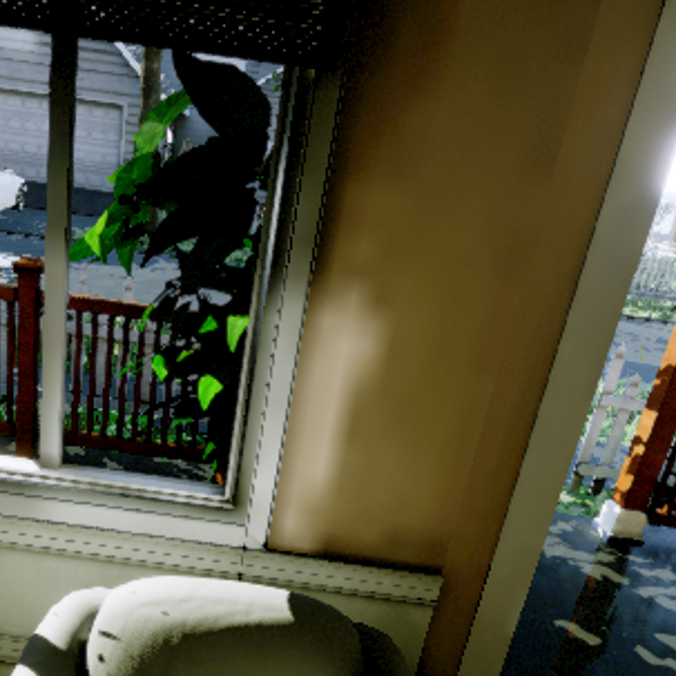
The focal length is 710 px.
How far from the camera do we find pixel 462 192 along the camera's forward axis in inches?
69.4

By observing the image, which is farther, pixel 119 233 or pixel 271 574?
pixel 119 233

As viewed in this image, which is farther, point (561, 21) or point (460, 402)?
point (460, 402)

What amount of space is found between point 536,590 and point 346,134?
2.53 m

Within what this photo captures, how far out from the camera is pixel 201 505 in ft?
6.23

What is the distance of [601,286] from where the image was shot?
1835 mm

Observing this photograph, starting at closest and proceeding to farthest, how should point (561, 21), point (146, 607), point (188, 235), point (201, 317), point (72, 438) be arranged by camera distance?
point (146, 607)
point (561, 21)
point (188, 235)
point (201, 317)
point (72, 438)

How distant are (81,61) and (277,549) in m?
22.0

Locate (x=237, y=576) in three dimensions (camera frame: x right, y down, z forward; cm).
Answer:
(-28, 67, 191)

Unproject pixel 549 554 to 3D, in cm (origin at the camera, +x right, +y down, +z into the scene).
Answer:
(108, 114, 379)

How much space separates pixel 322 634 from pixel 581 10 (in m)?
1.40

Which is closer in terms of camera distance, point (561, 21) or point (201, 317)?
point (561, 21)

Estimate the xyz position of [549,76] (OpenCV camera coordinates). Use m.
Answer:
(0.43, -0.54, 1.73)

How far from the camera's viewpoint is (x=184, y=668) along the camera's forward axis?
49.8 inches

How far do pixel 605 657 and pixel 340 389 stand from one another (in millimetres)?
1964

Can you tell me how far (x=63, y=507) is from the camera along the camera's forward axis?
1.83 meters

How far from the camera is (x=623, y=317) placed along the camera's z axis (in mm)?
17695

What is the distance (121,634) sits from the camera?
1297 mm

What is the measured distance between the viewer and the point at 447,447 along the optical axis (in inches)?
75.1

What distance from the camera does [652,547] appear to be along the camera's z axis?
412 cm

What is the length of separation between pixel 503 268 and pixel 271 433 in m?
0.69

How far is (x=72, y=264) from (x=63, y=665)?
12880mm

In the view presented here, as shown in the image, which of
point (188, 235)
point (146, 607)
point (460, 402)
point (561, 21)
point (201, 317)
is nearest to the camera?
point (146, 607)
